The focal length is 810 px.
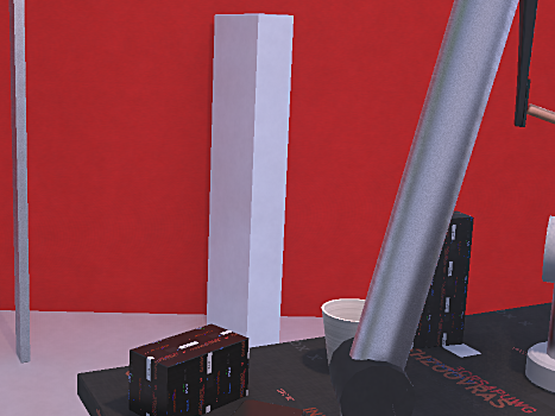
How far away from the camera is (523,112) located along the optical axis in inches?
23.26

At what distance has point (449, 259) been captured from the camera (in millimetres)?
1115

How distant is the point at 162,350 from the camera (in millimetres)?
894

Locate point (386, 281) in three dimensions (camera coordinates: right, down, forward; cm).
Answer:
(7.4, 5.0, 55.1)

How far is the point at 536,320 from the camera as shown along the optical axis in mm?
1268

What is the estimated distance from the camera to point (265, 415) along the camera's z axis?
892 millimetres

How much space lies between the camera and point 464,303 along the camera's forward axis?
1.138 metres

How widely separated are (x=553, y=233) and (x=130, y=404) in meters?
0.540

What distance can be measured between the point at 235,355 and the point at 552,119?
0.480 metres

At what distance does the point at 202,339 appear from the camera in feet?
3.052

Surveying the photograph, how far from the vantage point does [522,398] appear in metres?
0.986

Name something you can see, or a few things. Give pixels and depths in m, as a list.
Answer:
- box [188, 374]: 0.875 m

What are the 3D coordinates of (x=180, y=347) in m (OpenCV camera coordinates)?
(-0.109, 0.156, 0.903)
